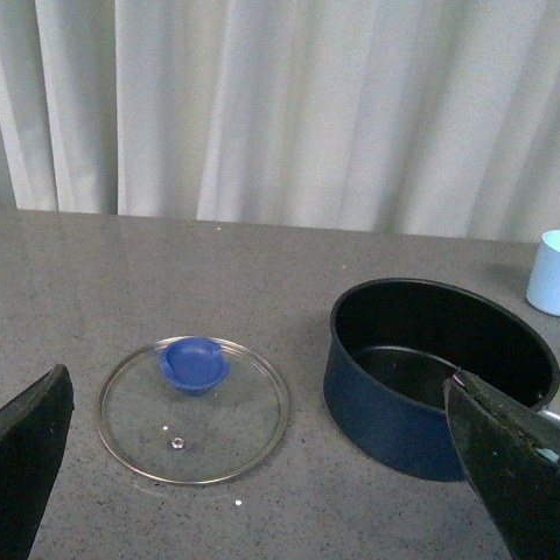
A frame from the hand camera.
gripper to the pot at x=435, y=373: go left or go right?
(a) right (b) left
(a)
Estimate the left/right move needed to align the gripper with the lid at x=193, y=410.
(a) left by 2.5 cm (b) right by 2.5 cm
(a)
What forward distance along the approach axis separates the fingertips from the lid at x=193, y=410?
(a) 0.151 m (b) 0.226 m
(b)
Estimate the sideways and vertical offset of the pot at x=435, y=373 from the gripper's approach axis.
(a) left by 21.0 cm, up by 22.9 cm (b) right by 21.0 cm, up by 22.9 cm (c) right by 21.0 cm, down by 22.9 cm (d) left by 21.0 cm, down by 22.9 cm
(c)
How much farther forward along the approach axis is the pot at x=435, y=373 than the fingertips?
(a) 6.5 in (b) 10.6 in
(b)
